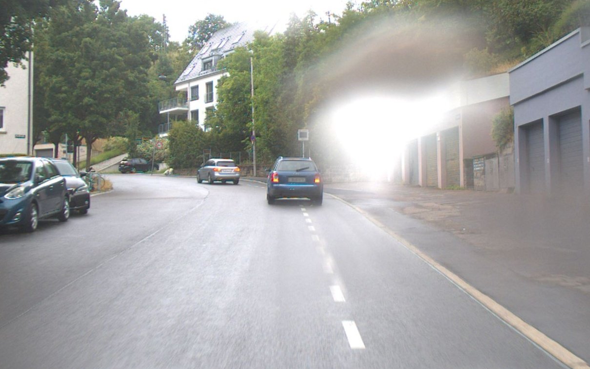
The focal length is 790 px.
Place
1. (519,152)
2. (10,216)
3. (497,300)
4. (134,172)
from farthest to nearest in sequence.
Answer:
1. (134,172)
2. (519,152)
3. (10,216)
4. (497,300)

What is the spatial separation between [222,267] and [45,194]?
8.31 m

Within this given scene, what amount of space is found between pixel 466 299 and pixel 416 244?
5013 mm

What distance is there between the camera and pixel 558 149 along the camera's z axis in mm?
22010

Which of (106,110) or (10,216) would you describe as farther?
(106,110)

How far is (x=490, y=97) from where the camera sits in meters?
32.0

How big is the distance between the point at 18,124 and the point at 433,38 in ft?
76.1

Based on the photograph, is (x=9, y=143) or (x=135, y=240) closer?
(x=135, y=240)

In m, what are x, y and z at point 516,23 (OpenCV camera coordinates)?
(11.03, -7.65, 38.79)

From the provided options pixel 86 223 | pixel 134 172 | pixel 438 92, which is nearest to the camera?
pixel 86 223

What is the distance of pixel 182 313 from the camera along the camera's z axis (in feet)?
24.7

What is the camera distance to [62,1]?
18570 millimetres

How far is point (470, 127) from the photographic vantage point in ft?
105

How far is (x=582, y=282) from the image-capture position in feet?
29.6

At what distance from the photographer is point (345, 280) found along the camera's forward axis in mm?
9621

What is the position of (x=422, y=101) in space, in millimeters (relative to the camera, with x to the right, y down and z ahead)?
(6050, -3757, 37106)

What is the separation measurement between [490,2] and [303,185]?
63.4 ft

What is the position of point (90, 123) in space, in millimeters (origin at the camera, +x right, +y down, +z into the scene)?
(-11143, -3167, 43274)

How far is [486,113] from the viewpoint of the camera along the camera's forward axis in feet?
105

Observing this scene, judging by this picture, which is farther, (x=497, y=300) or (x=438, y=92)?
(x=438, y=92)

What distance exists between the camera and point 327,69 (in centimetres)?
5442

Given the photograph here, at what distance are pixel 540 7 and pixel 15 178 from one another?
79.0 ft

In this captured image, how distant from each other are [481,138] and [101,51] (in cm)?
2322
